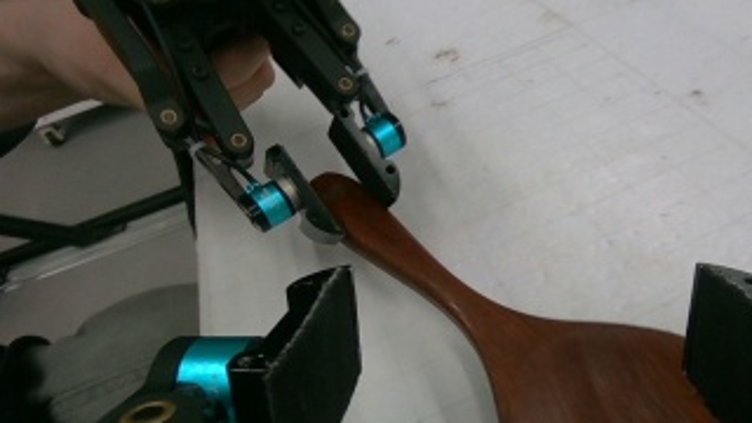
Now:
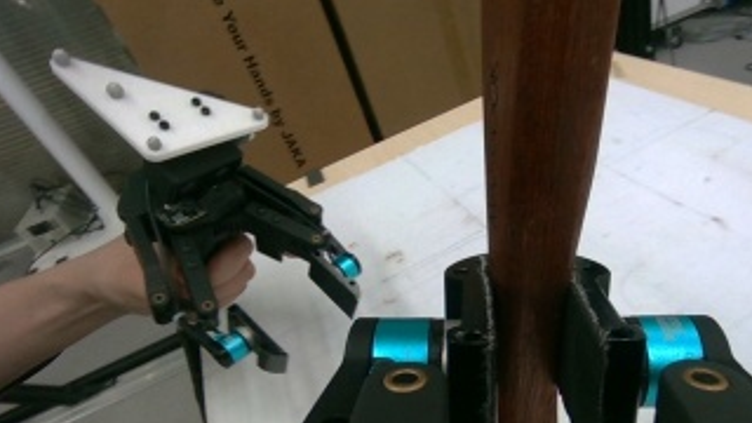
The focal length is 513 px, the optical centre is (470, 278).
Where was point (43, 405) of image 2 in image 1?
[56, 243]
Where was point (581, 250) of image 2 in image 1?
[708, 53]
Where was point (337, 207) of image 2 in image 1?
[372, 1]
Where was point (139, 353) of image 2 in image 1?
[150, 201]
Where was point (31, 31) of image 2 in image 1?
out of view
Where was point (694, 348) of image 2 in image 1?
on the gripper
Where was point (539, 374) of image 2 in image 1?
moved
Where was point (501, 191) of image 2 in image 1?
moved
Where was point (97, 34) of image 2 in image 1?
out of view
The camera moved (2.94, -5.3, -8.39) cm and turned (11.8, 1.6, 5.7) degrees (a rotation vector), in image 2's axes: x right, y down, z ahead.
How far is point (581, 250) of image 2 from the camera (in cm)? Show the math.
In image 1: (708, 53)
Lens distortion: small
With the camera's turn undone = (708, 53) rotated by (-11.8, -1.6, -5.7) degrees = (659, 152)
Parallax in y = 152 − 250 = -98 px
Pixels from centre = 152 − 278 = -126 px
Depth = (focal length × move down − pixels from centre × move ahead) ÷ parallax = (513 × (-5.3) − (-126) × (-8.39)) ÷ (-98) = (-2718.9 − 1057.14) ÷ (-98) = -3776.04 ÷ (-98) = 38.5 cm
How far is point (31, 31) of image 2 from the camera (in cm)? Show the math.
In image 1: out of view, so can't triangulate
Depth by eye ≈ 211.4 cm
